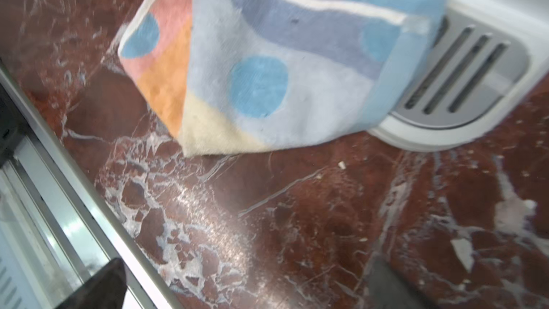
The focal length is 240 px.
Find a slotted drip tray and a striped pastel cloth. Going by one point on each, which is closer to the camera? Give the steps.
Slotted drip tray: at (476, 59), depth: about 13.9 cm
Striped pastel cloth: at (264, 62), depth: about 17.2 cm
Compare the depths: 13.9 < 17.2
Closer to the camera: slotted drip tray
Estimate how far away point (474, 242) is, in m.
0.141
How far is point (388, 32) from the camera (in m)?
0.137
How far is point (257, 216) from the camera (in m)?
0.176
